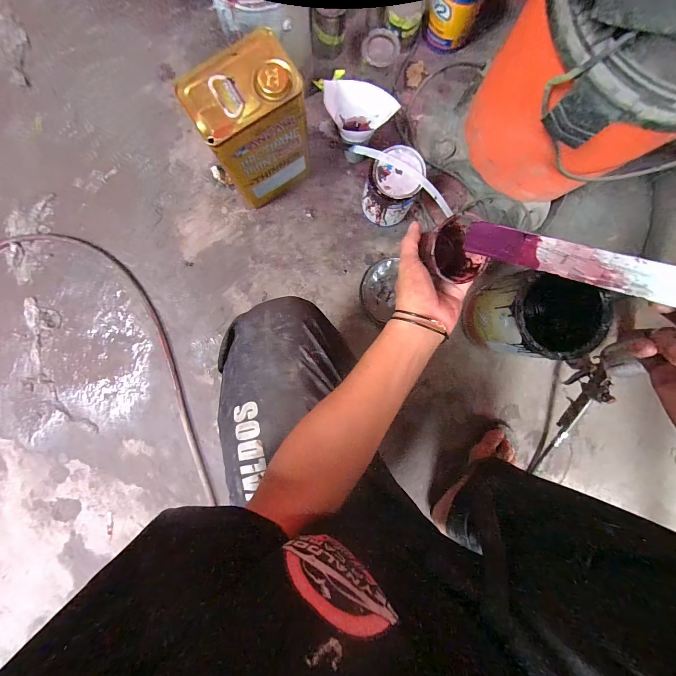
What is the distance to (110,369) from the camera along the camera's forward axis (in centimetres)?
66.0

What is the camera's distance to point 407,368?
33.0 centimetres

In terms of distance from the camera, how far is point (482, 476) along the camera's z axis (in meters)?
0.608

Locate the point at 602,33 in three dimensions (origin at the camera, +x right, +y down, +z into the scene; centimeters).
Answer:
(28.6, -32.9, 33.0)

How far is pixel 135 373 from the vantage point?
0.659m

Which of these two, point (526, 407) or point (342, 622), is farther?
point (526, 407)

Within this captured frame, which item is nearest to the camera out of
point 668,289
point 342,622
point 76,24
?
point 342,622

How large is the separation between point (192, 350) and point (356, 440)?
49.7 cm

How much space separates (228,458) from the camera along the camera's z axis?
1.205ft

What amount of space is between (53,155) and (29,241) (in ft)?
0.592

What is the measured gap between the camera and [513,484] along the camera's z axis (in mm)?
567

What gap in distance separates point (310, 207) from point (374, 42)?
303 millimetres

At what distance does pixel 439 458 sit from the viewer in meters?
0.695

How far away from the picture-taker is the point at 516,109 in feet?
1.643

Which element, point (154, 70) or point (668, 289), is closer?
point (668, 289)

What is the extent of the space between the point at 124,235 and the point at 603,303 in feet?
2.966

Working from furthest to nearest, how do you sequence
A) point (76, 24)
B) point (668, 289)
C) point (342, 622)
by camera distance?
1. point (76, 24)
2. point (668, 289)
3. point (342, 622)

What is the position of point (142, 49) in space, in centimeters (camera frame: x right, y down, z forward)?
(-38.9, -57.3, 60.8)

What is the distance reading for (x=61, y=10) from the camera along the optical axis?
0.582m

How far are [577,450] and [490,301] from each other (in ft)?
1.400

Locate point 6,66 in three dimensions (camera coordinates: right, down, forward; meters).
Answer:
(-0.638, -0.523, 0.588)

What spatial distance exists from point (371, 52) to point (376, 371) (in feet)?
1.982
